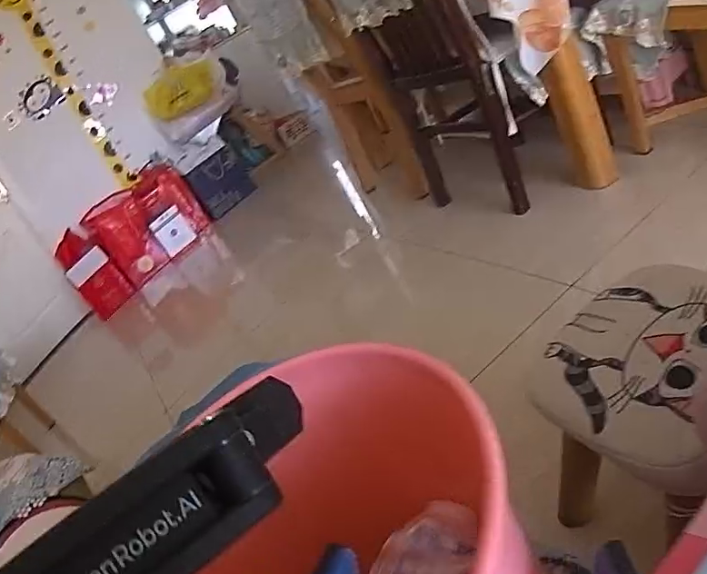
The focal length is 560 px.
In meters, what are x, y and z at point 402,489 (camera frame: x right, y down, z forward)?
(0.025, 0.111, 0.293)

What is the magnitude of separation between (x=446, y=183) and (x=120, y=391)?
1.34 m

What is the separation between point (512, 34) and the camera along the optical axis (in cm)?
113.1

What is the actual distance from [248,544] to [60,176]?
10.182 feet

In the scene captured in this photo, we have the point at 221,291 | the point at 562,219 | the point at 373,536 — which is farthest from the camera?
the point at 221,291

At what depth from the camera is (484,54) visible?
1.17 metres

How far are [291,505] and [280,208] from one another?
7.573 ft

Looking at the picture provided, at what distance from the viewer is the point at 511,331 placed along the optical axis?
3.397 feet

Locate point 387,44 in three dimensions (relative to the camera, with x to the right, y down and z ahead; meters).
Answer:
(0.056, -0.635, 1.361)

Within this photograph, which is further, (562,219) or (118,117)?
(118,117)

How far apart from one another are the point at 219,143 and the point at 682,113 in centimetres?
230.2

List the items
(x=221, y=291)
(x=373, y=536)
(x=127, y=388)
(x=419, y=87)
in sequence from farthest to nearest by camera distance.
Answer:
(x=221, y=291), (x=127, y=388), (x=419, y=87), (x=373, y=536)

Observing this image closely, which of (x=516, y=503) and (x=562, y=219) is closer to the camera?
(x=516, y=503)

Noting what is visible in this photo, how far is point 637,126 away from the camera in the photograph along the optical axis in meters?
1.32

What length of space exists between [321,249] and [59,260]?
1.63 m

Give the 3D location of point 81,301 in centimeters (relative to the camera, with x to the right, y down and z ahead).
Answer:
(-158.4, 0.2, 298.2)

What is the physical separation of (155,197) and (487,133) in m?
1.94

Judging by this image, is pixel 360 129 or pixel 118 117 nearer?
pixel 360 129

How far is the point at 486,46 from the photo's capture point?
115.9 cm

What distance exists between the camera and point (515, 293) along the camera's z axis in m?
1.12

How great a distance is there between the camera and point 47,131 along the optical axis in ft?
8.98

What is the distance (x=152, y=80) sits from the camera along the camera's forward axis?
9.640 feet

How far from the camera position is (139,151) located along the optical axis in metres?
2.97
